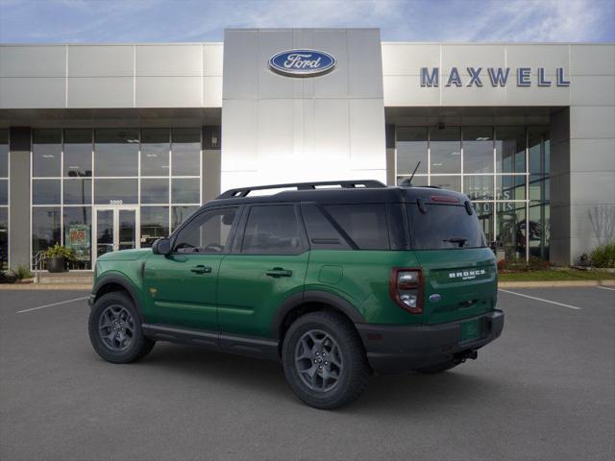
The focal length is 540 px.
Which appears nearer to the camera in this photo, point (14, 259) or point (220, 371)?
point (220, 371)

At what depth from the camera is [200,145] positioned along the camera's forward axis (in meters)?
20.5

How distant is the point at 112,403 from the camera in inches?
179

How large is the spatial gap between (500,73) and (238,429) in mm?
17298

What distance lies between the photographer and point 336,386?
4.31 meters

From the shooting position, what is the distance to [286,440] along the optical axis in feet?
12.3

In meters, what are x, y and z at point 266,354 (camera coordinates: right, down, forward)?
(-0.36, 1.11, 4.77)

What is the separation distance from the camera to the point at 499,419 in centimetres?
420

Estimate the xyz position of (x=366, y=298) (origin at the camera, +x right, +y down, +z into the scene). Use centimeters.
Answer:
(46, 53, 415)

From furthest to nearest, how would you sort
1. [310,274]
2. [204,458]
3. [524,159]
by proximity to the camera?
[524,159] → [310,274] → [204,458]

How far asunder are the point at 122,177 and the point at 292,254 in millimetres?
17412

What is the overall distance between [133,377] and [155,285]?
947 mm

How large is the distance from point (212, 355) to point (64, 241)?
16097 millimetres

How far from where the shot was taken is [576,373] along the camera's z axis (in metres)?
5.63

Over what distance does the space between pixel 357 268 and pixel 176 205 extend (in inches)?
673

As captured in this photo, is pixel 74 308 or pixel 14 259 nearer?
pixel 74 308

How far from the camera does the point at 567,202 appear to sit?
1898 cm

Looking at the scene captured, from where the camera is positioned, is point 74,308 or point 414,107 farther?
point 414,107

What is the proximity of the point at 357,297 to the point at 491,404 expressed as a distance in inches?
61.4

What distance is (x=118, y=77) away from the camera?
17.9m

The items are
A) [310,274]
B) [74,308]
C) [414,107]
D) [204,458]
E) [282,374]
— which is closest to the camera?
[204,458]

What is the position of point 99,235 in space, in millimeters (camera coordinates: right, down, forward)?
(-7854, 200, 20219)

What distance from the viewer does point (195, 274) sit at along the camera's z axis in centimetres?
529
